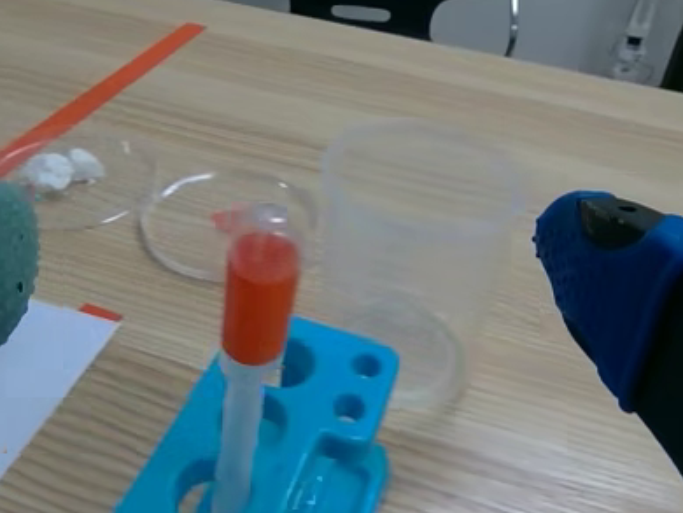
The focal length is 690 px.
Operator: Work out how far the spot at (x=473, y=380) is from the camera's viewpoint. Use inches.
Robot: 12
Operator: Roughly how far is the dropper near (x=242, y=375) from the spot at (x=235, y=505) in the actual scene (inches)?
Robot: 2
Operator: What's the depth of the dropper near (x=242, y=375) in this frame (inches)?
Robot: 5
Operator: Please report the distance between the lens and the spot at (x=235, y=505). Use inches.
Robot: 6
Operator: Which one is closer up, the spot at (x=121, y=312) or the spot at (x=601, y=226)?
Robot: spot at (x=601, y=226)
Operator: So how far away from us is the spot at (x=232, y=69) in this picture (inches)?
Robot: 20
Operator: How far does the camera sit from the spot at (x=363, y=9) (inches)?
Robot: 49
